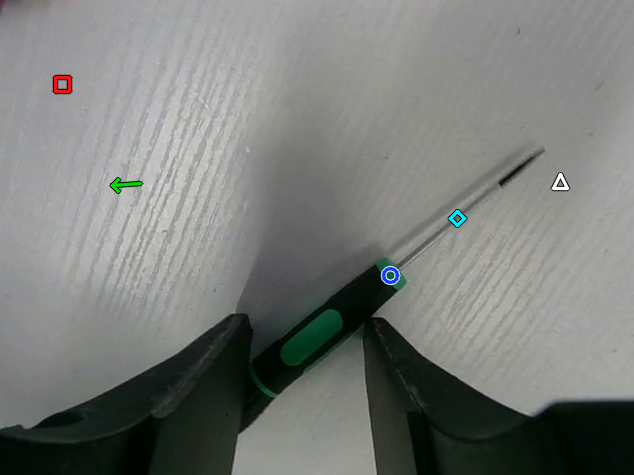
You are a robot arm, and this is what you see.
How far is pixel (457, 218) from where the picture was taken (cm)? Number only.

13.6

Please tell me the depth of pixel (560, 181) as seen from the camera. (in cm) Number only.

13.3

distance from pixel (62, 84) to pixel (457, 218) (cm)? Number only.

10.6

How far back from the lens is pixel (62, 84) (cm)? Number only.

12.6

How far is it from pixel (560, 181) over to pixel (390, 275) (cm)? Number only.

5.1

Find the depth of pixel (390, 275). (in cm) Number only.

13.8

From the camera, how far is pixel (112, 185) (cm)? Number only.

13.4

